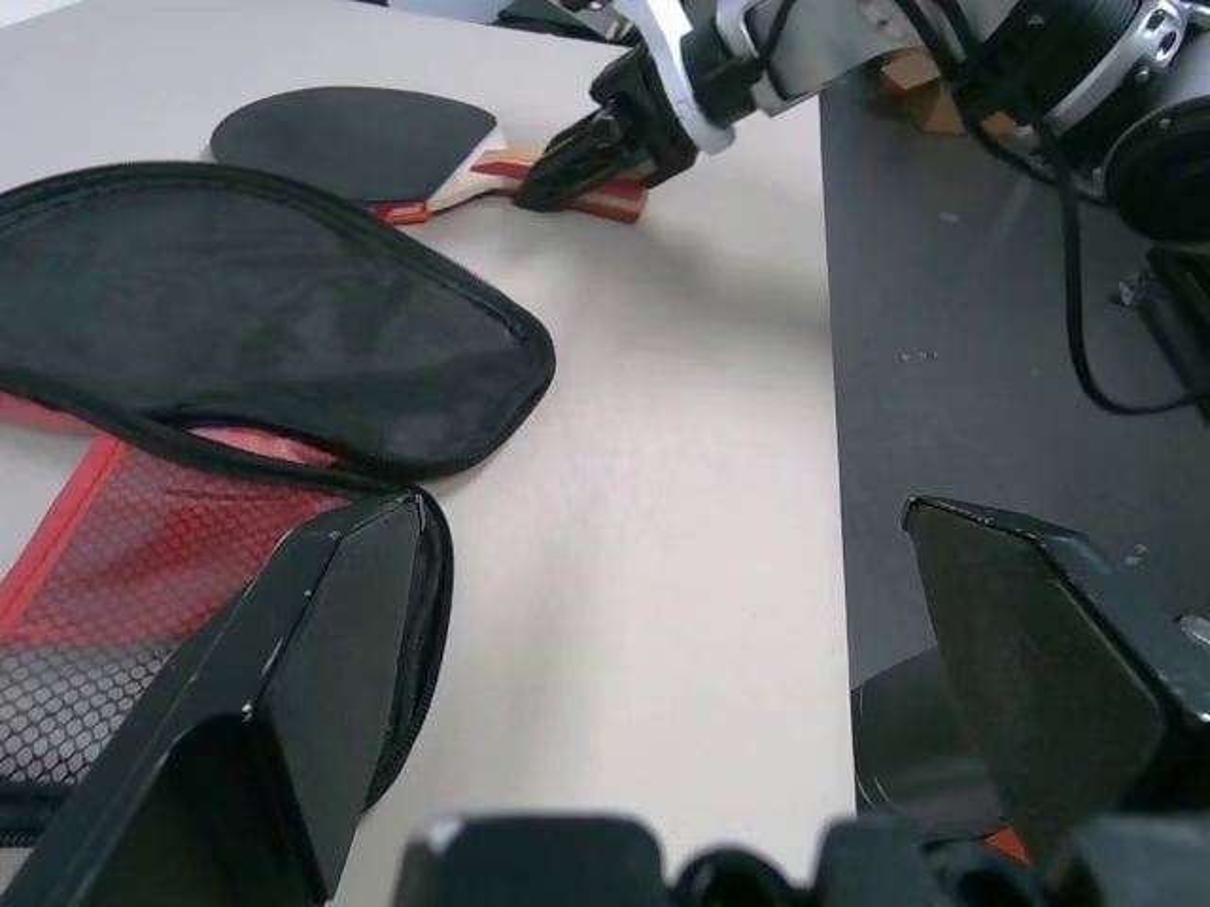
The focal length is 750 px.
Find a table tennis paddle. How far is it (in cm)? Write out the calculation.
Position in the image: (409, 155)
Endpoints: (219, 123), (520, 180)
Span in the image = √((520 − 219)² + (180 − 123)²) = 306 px
Actual span ≈ 18.1 cm
Depth = focal length × actual span ÷ span in the image = 750 × 18.1 ÷ 306 = 44.4 cm
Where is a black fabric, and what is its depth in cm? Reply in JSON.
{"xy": [186, 293], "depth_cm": 30.2}
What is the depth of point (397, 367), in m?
0.289
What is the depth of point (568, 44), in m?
0.605
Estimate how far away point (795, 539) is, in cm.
26.7
